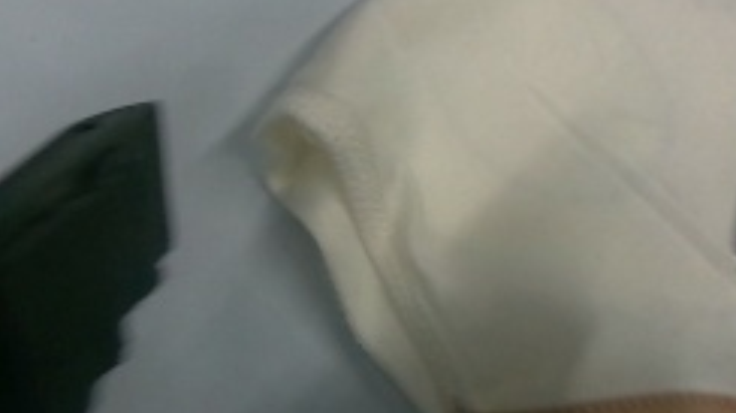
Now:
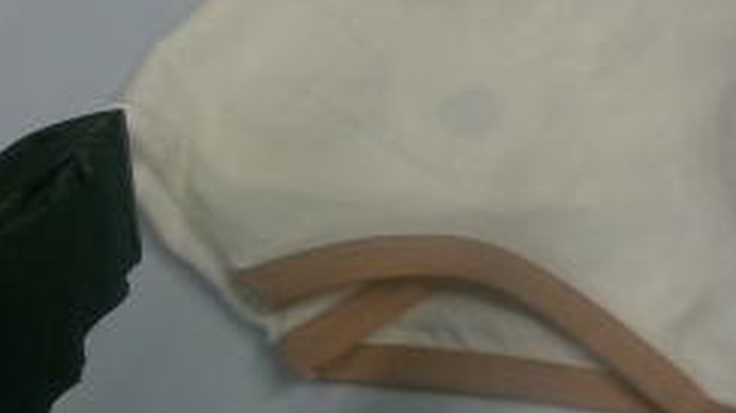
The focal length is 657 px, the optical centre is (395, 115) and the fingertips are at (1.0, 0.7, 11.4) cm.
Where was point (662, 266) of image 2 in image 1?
out of view
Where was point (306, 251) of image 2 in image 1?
[581, 404]
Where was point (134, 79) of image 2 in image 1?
[331, 55]
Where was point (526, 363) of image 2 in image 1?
out of view
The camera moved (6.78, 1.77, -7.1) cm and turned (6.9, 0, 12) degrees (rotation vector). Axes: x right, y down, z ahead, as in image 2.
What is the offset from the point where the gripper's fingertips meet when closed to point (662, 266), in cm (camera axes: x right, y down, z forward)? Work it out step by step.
Match in image 1: out of view, so can't triangulate
Depth by eye ≈ 19.0 cm
Right of the camera = (x − centre x) × depth ÷ focal length = (662 − 395) × 19.0 ÷ 657 = 7.7 cm
Down from the camera = (y − centre y) × depth ÷ focal length = (266 − 115) × 19.0 ÷ 657 = 4.4 cm
From the fingertips = (right, down, depth) − fingertips = (7.7, 4.4, 19.0) − (1.0, 0.7, 11.4) = (6.7, 3.7, 7.6) cm
Between the fingers? no
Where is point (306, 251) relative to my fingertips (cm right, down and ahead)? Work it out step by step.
Match in image 1: (581, 404)
Lens distortion: small
Without the rotation = (581, 404) rotated by (-6.9, 0, -12) degrees = (660, 454)
Parallax in x = 660 − 306 = 354 px
Pixels from centre = 660 − 395 = 265 px
Depth = (focal length × move right − pixels from centre × move ahead) ÷ parallax = (657 × 6.78 − 265 × (-7.1)) ÷ 354 = (4454.46 − (-1881.5)) ÷ 354 = 6335.96 ÷ 354 = 17.9 cm
Right of the camera = (x − centre x) × depth ÷ focal length = (306 − 395) × 17.9 ÷ 657 = -2.4 cm
Down from the camera = (y − centre y) × depth ÷ focal length = (251 − 115) × 17.9 ÷ 657 = 3.7 cm
From the fingertips = (right, down, depth) − fingertips = (-2.4, 3.7, 17.9) − (1.0, 0.7, 11.4) = (-3.4, 3.0, 6.5) cm
Between the fingers? no
